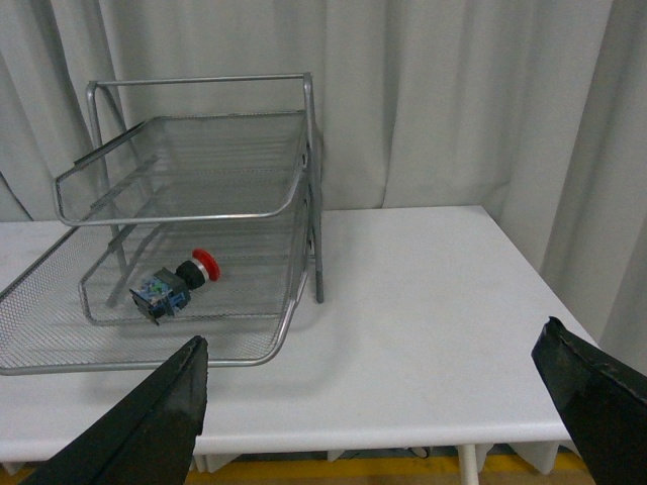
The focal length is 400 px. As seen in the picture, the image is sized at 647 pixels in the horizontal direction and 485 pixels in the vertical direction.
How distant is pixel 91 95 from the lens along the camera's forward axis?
51.0cm

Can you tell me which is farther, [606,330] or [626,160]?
[606,330]

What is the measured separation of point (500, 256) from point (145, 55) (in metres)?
0.62

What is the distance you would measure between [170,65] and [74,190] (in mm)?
279

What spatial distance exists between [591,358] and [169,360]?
8.9 centimetres

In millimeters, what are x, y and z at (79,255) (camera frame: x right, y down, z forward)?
(-274, 9, 447)

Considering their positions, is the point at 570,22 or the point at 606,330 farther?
the point at 606,330

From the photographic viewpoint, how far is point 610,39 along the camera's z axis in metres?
0.57

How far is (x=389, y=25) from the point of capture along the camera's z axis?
0.59 metres

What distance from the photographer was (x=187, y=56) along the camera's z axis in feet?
2.00

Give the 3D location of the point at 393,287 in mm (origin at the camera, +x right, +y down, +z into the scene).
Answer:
(96, 55, 555)

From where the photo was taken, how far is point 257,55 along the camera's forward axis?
0.61 metres

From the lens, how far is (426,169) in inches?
27.78

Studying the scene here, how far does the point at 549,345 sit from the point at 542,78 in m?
0.63

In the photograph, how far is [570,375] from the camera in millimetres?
87

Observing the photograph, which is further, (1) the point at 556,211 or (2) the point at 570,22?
(1) the point at 556,211

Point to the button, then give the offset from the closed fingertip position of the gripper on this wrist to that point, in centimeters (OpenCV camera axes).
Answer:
[174, 283], offset (-14.6, 1.1, 27.1)

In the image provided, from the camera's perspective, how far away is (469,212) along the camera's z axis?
742 millimetres
